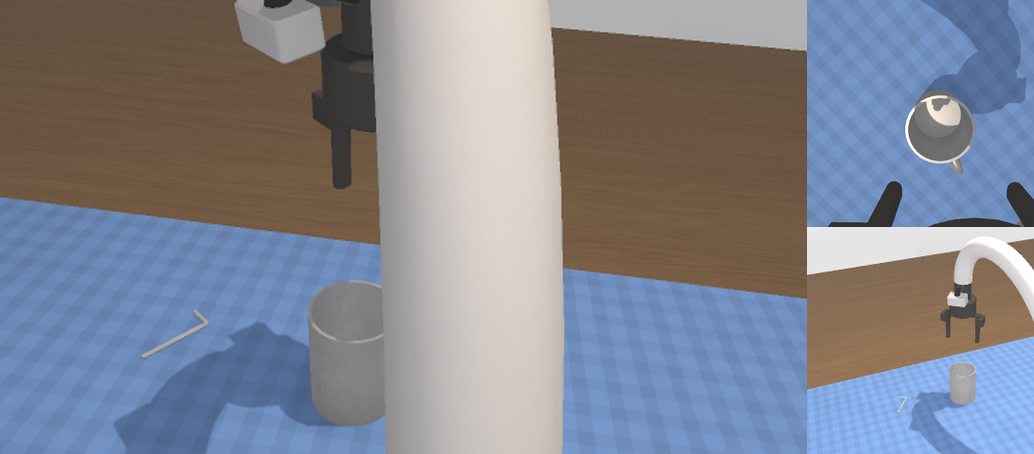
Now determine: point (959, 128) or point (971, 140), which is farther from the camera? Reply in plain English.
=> It would be point (959, 128).
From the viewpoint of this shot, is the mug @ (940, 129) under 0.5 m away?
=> yes
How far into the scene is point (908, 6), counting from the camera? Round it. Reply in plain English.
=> It's 0.31 m away.
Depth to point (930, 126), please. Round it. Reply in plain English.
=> 0.33 m, roughly.
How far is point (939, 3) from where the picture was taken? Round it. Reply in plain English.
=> Around 0.31 m.
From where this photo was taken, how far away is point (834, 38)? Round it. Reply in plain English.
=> Close to 0.32 m.
